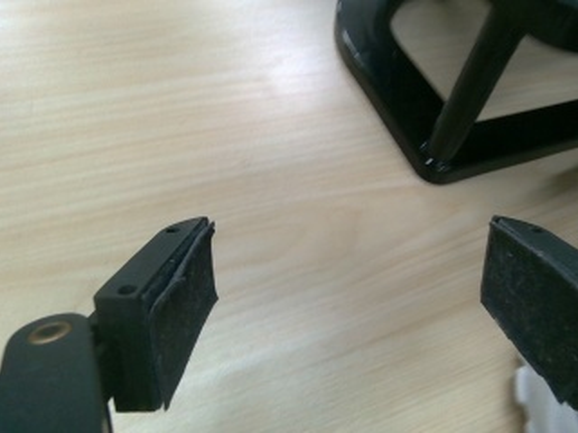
camera depth of point (179,100) (mm) ... 237
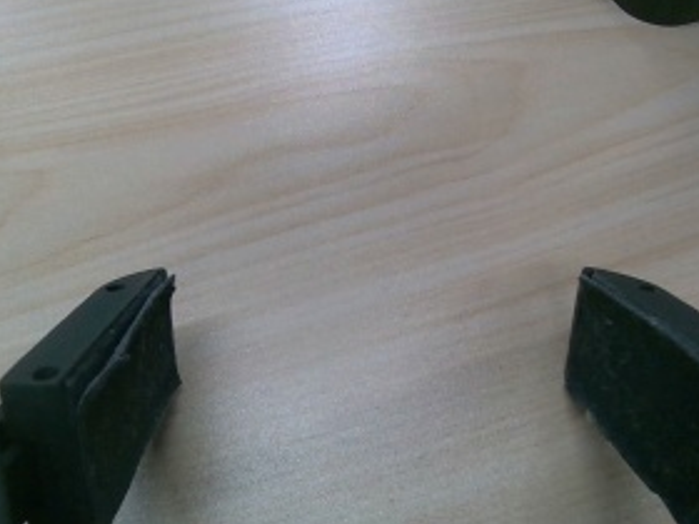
camera depth of point (530,442) (mm) ... 101
